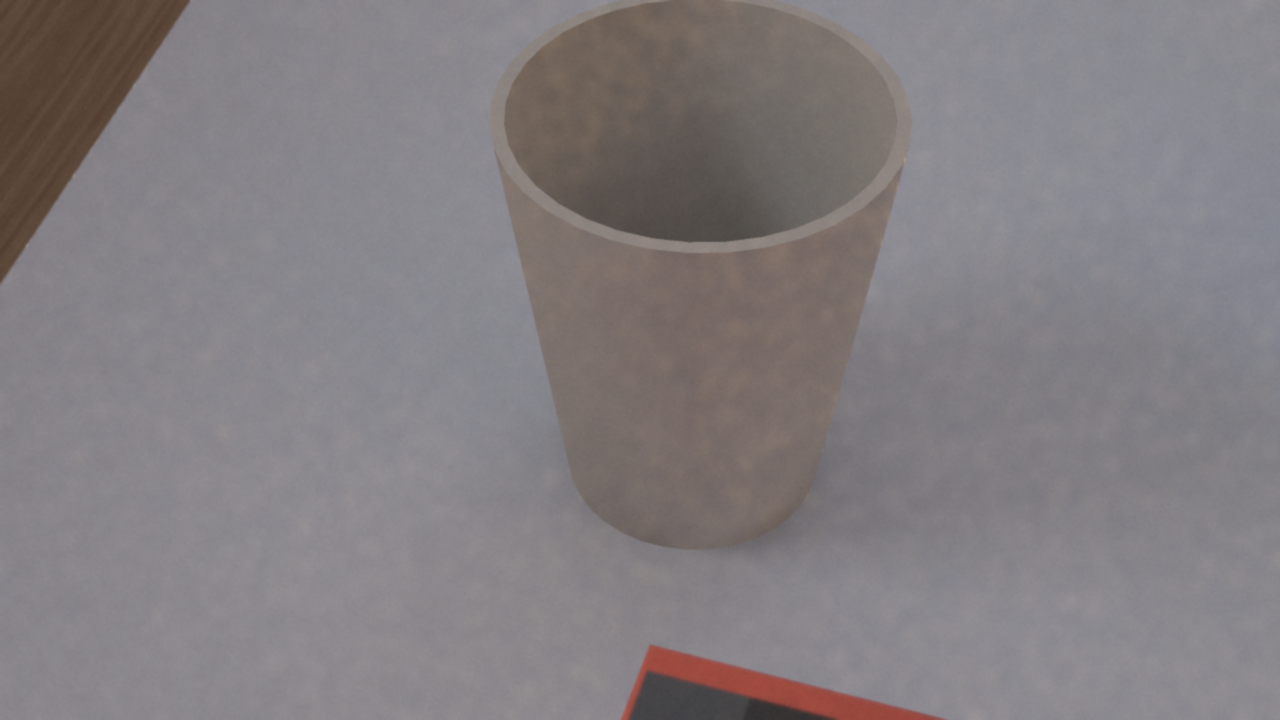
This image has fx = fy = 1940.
Operator: What's the distance from my viewpoint to the cup at (698, 329)?
Robot: 37.9 cm
Operator: Tell which is farther away: the spot at (847, 144) or the spot at (506, 241).
Robot: the spot at (506, 241)
Operator: Along the viewing direction, how far away is the spot at (844, 392)?
Robot: 47.7 cm
Operator: Looking at this photo, is the spot at (792, 345) or the spot at (1120, 275) farther from where the picture was taken?
Robot: the spot at (1120, 275)
Operator: Which is closer to where the photo was taken from, the spot at (465, 371) or the spot at (1022, 6)?
Robot: the spot at (465, 371)
Operator: Next, the distance between the spot at (844, 392) and the cup at (698, 329).
Robot: 10.7 cm
